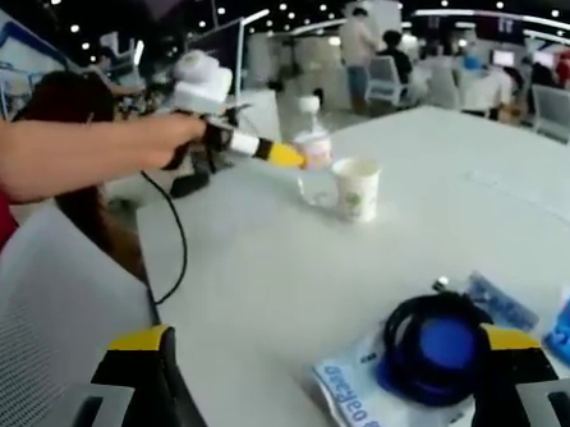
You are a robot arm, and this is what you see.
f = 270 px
Measured in 3D, the distance from the bottle at (x=313, y=143) to the blue packet at (x=504, y=310) is 34 cm.
Along the camera's viewing axis, the bottle is 41 cm out.
The paper cup is roughly 6 cm across.
